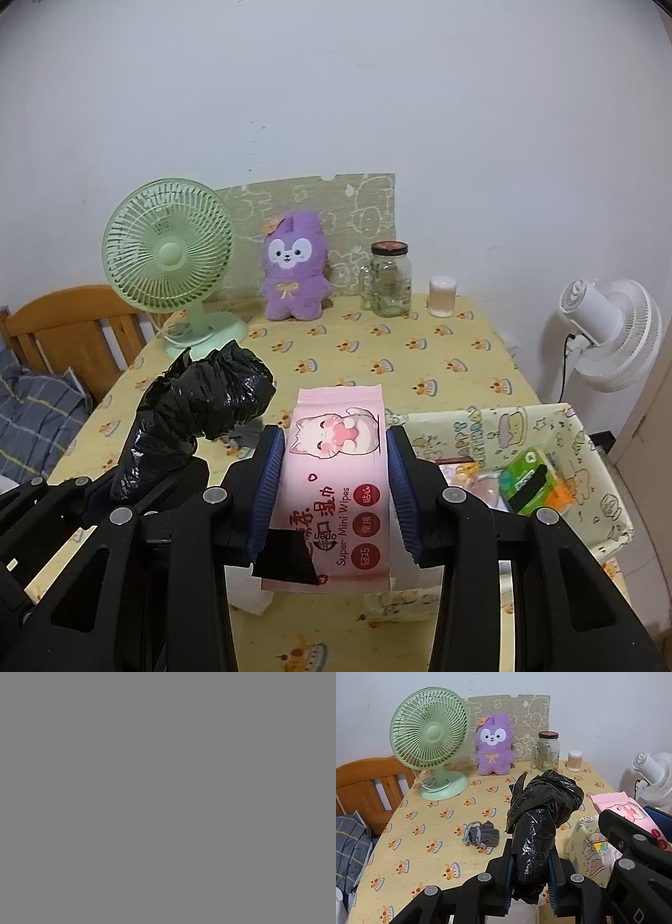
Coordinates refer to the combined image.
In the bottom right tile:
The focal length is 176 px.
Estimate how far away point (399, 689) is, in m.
0.45
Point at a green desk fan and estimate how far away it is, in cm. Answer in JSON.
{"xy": [430, 739], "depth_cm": 34.9}
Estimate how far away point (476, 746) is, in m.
0.66
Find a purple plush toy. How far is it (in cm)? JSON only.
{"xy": [494, 748], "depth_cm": 57.2}
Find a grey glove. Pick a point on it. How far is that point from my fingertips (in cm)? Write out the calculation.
Where the fingertips would meet: at (528, 844), depth ≈ 13.1 cm
Grey glove: at (481, 833), depth ≈ 32.8 cm
Ahead = object depth - fingertip depth = 32.8 - 13.1 = 19.7 cm
Right of the fingertips ≈ -9.1 cm
Down from the fingertips ≈ 3.3 cm
Straight-line distance = sqrt(ahead^2 + right^2 + down^2) = sqrt(19.7^2 + (-9.1)^2 + 3.3^2) = 21.9 cm
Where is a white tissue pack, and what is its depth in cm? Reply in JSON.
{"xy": [512, 921], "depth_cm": 19.6}
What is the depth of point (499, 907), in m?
0.06
